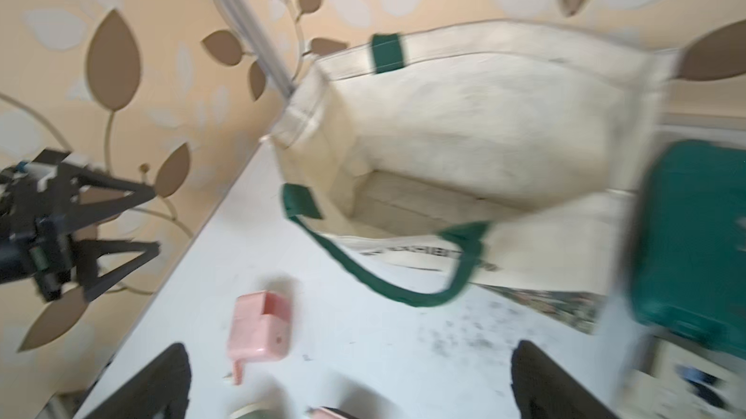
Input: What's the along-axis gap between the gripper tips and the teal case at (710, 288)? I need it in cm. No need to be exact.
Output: 14 centimeters
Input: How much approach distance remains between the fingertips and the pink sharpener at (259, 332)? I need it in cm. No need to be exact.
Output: 24 centimeters
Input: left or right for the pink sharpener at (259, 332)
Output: left
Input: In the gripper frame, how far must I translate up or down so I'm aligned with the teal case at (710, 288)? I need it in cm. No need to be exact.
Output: 11 centimeters down
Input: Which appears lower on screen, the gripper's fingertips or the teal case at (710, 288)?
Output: the gripper's fingertips
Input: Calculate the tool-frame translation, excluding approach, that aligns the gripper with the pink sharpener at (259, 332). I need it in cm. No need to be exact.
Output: 11 centimeters left / 27 centimeters down
